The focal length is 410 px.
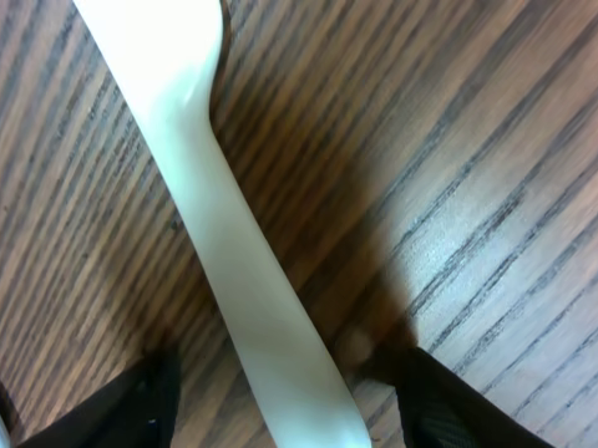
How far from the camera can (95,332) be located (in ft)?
0.299

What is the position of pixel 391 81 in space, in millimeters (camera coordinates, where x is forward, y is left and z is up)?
(74, -17, 26)

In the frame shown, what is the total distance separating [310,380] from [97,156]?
2.67 inches

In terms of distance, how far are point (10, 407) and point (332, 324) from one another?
0.084m

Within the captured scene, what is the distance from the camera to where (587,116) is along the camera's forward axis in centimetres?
7.8

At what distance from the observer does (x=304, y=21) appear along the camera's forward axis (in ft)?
0.230

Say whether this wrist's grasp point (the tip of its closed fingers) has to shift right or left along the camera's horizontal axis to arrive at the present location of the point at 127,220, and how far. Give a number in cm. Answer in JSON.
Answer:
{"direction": "left", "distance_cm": 3.1}

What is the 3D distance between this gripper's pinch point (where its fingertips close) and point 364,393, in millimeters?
23

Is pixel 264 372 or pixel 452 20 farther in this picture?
pixel 264 372

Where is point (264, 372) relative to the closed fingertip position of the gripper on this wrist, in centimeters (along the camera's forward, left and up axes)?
(0.0, 0.4, -0.1)

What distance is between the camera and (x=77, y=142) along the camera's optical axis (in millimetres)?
76

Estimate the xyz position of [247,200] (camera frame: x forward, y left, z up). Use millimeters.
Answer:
(81, 11, 5)

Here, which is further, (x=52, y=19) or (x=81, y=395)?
(x=81, y=395)

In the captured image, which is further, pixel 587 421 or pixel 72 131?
pixel 587 421

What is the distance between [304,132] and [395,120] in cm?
1.7

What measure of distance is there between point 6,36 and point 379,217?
0.252ft

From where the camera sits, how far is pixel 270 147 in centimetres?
7.8

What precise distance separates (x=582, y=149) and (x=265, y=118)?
6.2 centimetres

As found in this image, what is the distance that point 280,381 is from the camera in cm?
9.5

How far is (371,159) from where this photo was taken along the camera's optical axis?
7.9 centimetres

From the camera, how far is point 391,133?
7.8cm

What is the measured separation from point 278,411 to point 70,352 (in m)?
0.052

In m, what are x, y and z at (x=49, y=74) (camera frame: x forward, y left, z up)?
(0.071, 0.046, 0.027)

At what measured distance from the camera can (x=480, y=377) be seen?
0.100 m
